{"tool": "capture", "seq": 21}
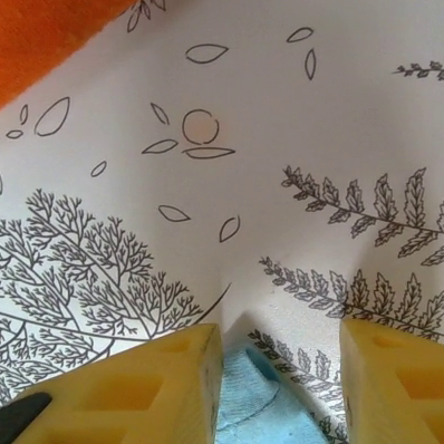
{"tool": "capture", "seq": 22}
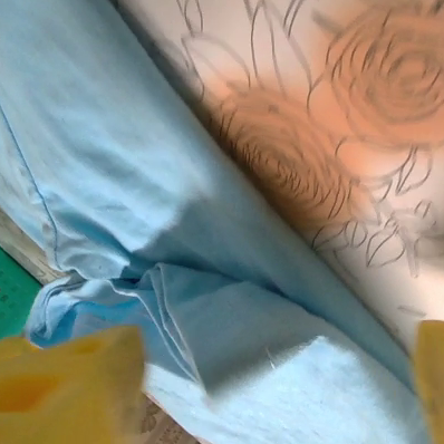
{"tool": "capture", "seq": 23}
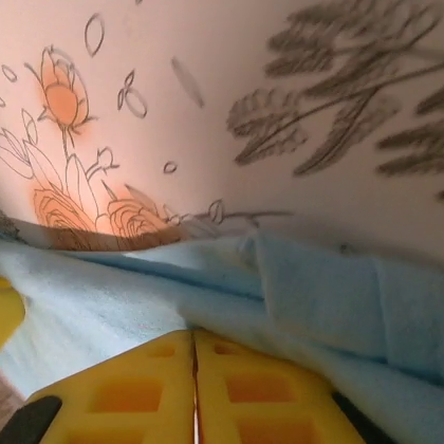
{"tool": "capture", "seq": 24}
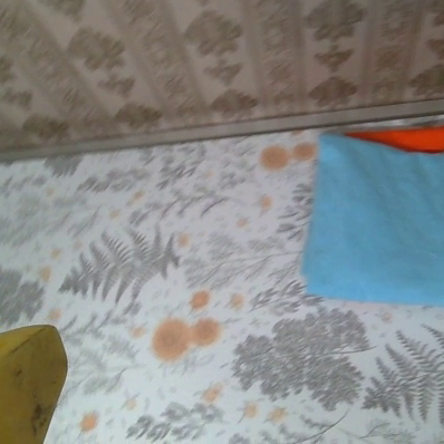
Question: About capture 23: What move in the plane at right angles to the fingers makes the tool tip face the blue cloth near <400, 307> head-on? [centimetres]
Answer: Right by 2.8 centimetres and up by 3.2 centimetres.

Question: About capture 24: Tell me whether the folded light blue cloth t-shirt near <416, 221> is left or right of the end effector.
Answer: Right.

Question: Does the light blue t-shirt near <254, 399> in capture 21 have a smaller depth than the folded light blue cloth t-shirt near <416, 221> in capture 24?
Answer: Yes.

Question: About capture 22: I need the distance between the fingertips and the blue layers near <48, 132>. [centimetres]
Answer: Roughly 9.6 centimetres.

